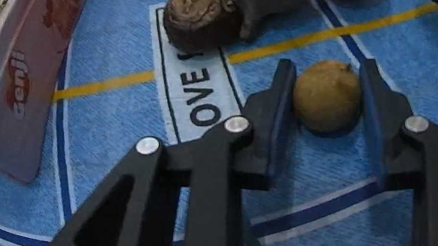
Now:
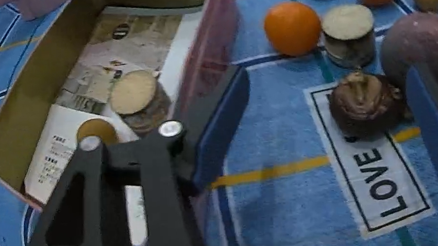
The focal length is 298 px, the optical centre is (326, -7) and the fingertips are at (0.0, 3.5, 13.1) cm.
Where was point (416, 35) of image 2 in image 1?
out of view
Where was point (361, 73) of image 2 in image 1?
out of view
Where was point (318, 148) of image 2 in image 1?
[147, 63]
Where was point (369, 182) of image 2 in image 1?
[191, 104]
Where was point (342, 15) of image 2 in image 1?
out of view
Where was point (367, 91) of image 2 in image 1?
[197, 0]
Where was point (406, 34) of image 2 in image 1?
out of view
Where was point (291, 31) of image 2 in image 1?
out of view
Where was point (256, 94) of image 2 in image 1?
[107, 10]
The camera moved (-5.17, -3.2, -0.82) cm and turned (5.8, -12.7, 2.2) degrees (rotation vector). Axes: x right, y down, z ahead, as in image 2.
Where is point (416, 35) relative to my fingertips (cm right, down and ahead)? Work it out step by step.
Same point in image 1: out of view, so can't triangulate
Estimated depth ~ 14.6 cm
Right of the camera ~ 4.6 cm
Down from the camera ~ 2.1 cm
From the fingertips = (right, down, depth) - fingertips = (4.6, 2.1, 14.6) - (0.0, 3.5, 13.1) = (4.6, -1.4, 1.5) cm
Between the fingers? no
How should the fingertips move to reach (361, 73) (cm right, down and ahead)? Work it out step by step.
Same point in image 1: out of view, so can't triangulate
Estimated depth ~ 15.3 cm
Right of the camera ~ 1.8 cm
Down from the camera ~ 4.3 cm
From the fingertips = (right, down, depth) - fingertips = (1.8, 4.3, 15.3) - (0.0, 3.5, 13.1) = (1.8, 0.8, 2.2) cm
Between the fingers? no
